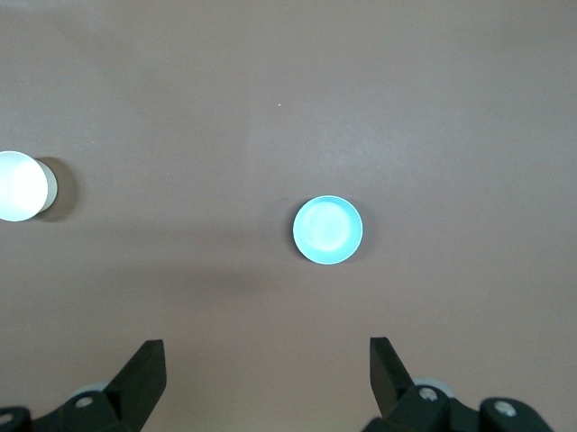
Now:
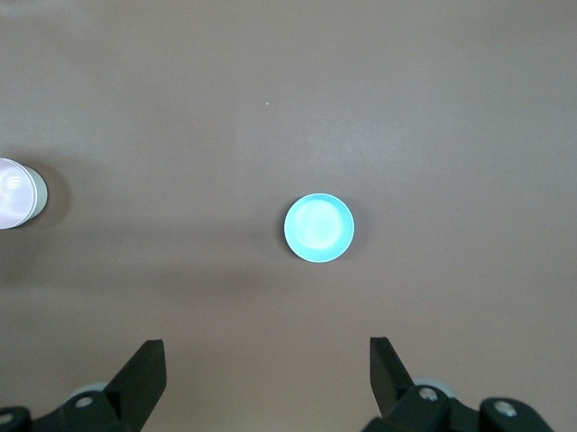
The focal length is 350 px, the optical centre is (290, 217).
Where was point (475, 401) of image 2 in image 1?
on the gripper
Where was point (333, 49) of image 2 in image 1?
[346, 53]
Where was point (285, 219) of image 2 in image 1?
[294, 220]
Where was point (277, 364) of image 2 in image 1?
[281, 365]
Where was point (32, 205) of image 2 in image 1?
[43, 199]
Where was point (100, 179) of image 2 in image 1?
[110, 175]
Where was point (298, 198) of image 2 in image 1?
[308, 200]
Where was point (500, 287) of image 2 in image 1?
[505, 294]
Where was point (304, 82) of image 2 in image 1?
[316, 84]
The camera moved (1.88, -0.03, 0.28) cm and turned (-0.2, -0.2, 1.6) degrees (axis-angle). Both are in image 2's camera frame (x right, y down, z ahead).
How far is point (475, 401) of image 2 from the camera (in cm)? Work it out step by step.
Match in image 1: it moves with the camera, so can't triangulate
Depth by eye: about 67.8 cm
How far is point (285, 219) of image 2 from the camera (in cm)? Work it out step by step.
Match in image 1: (294, 220)
Lens distortion: small
Without the rotation = (294, 220) rotated by (0.2, 0.2, -1.6) degrees = (295, 219)
Shift in x = 295 - 285 = 10 px
Pixels from centre = 295 - 290 = 5 px
Depth = (focal length * move right - pixels from centre * move ahead) / shift = (350 * 1.88 - 5 * 0.28) / 10 = (658 - 1.4) / 10 = 656.6 / 10 = 65.7 cm
